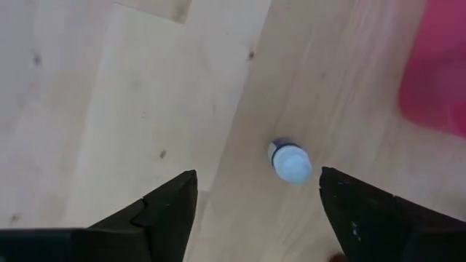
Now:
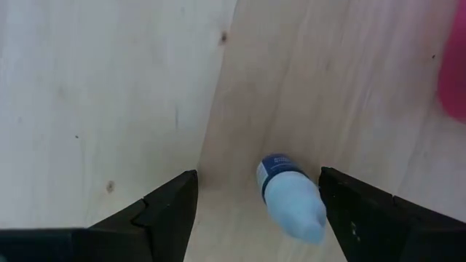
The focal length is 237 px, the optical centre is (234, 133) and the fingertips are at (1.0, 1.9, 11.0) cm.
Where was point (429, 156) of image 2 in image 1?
[392, 148]
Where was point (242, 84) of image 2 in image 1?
[262, 86]
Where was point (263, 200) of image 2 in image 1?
[272, 166]
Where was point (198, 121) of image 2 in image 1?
[228, 112]
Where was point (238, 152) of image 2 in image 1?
[255, 134]
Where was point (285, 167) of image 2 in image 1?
[288, 143]
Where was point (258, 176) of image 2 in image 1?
[268, 151]
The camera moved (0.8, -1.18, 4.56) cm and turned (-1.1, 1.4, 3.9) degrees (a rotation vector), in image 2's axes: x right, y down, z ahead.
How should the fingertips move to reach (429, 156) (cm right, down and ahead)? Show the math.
In image 1: (392, 148)
Lens distortion: small
With the camera's turn undone = (392, 148) rotated by (1.1, -1.4, -3.9) degrees = (384, 133)
Parallax in x = 384 - 429 = -45 px
Pixels from centre = 384 - 234 = 150 px
Depth = (focal length · move right - pixels from centre · move ahead) / parallax = (237 · 0.8 - 150 · 4.56) / (-45) = (189.6 - 684) / (-45) = -494.4 / (-45) = 11.0 cm
Right of the camera ≈ 9.2 cm
Down from the camera ≈ 1.1 cm
From the fingertips = (right, down, depth) - fingertips = (9.2, 1.1, 11.0) - (1.0, 1.9, 11.0) = (8.2, -0.8, 0.0) cm
Would the fingertips close on that exact spot? no
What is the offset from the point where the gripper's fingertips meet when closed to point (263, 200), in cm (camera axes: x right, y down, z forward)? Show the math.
In image 1: (272, 166)
Lens distortion: small
With the camera's turn undone = (272, 166) rotated by (1.1, -1.4, -3.9) degrees = (268, 159)
Parallax in y = 159 - 200 = -41 px
Pixels from centre = 159 - 133 = 26 px
Depth = (focal length · move down - pixels from centre · move ahead) / parallax = (237 · (-1.18) - 26 · 4.56) / (-41) = (-279.66 - 118.56) / (-41) = -398.22 / (-41) = 9.7 cm
Right of the camera = (x - centre x) · depth / focal length = (263 - 234) · 9.7 / 237 = 1.2 cm
Down from the camera = (y - centre y) · depth / focal length = (200 - 133) · 9.7 / 237 = 2.7 cm
From the fingertips = (right, down, depth) - fingertips = (1.2, 2.7, 9.7) - (1.0, 1.9, 11.0) = (0.2, 0.8, -1.3) cm
Would the fingertips close on that exact spot? yes
